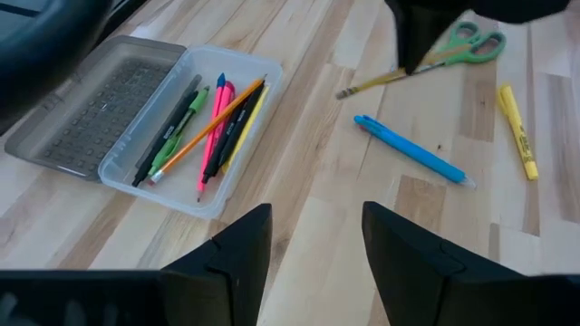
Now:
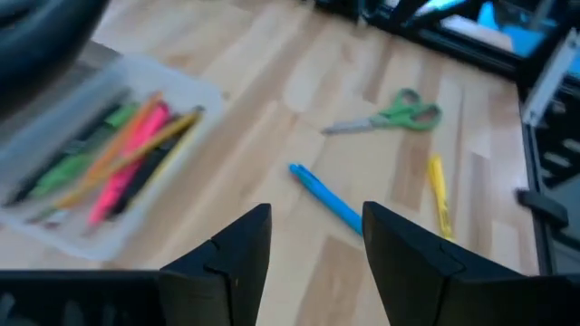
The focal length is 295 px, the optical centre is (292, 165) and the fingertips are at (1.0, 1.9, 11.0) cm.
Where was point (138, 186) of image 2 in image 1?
[226, 155]
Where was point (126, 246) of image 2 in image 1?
[226, 206]
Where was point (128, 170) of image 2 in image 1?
[215, 143]
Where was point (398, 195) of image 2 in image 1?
[466, 129]
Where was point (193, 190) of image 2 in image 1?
[271, 152]
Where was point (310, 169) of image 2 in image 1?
[375, 118]
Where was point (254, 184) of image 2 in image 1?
[325, 138]
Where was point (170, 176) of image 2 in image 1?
[250, 142]
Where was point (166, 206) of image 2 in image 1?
[251, 168]
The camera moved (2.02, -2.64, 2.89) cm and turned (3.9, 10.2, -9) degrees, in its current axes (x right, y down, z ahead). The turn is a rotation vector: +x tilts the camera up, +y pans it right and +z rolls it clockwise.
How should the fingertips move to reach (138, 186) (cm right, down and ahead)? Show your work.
Match in image 1: (226, 155)
Lens distortion: small, but the shift is too small to rely on once the turn is undone
Depth: about 28.0 cm
Right of the camera: about -14.8 cm
Down from the camera: about 1.9 cm
From the fingertips = (right, down, depth) - fingertips = (-14.8, 1.9, 28.0) - (1.0, 1.9, 11.0) = (-15.8, 0.0, 17.0) cm
Between the fingers? no
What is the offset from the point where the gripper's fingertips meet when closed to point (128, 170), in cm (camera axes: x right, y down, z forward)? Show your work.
Match in image 1: (215, 143)
Lens distortion: small, but the shift is too small to rely on once the turn is undone
Depth: about 28.8 cm
Right of the camera: about -16.2 cm
Down from the camera: about 0.5 cm
From the fingertips = (right, down, depth) - fingertips = (-16.2, 0.5, 28.8) - (1.0, 1.9, 11.0) = (-17.2, -1.4, 17.8) cm
Between the fingers? no
